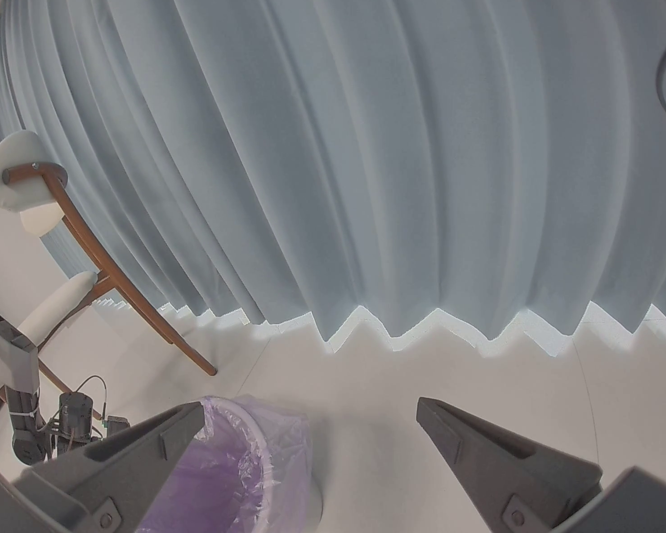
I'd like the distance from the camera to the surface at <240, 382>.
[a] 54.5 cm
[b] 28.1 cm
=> a
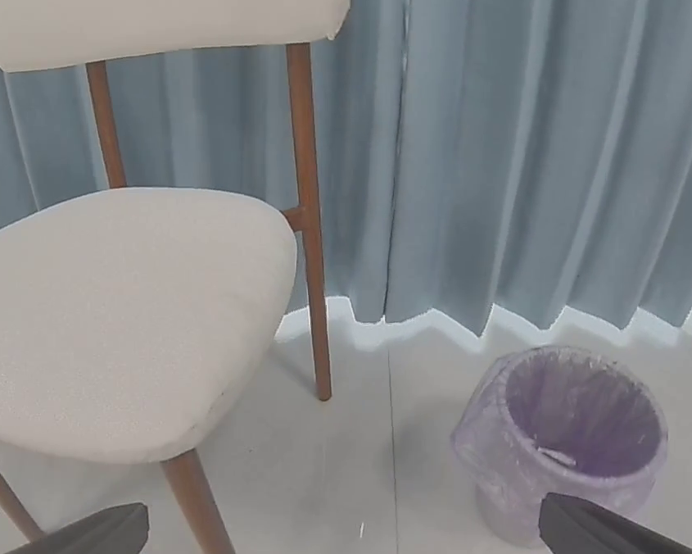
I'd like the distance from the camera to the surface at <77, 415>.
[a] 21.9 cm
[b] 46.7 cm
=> a
